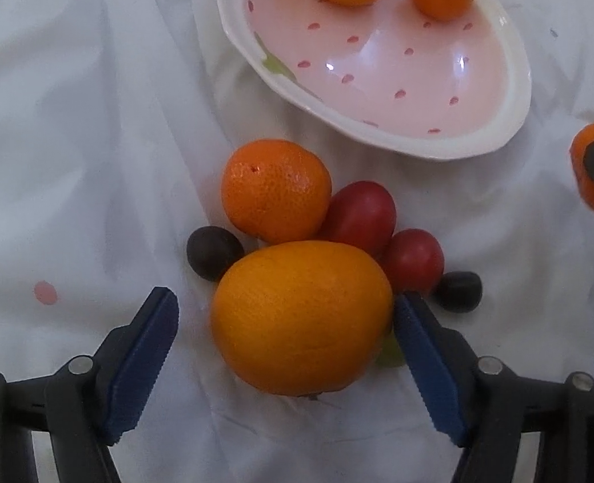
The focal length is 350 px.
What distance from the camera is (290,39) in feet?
0.559

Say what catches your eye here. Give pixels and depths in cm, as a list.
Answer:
- plum (214, 251): 13.4 cm

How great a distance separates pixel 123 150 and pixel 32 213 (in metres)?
0.049

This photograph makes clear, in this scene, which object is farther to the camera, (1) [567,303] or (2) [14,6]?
(1) [567,303]

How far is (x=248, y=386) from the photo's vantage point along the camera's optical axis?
135mm

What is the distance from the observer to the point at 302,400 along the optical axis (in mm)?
137

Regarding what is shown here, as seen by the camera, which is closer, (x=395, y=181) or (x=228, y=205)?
(x=228, y=205)

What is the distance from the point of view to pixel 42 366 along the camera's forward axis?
0.109 meters

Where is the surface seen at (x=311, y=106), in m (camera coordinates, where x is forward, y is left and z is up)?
(0.139, -0.006, 0.056)

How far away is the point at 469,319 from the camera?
15.8 centimetres

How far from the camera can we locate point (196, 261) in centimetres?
13.5

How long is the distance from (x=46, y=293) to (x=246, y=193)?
9.0 centimetres

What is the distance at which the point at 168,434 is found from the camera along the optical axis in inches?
4.66

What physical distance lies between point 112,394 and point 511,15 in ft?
1.092

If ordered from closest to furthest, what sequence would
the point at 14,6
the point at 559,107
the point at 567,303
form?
the point at 14,6 → the point at 567,303 → the point at 559,107

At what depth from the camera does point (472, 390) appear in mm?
69

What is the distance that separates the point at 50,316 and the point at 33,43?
13.3 centimetres

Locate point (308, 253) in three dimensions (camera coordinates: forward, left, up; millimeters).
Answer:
(115, -4, -4)
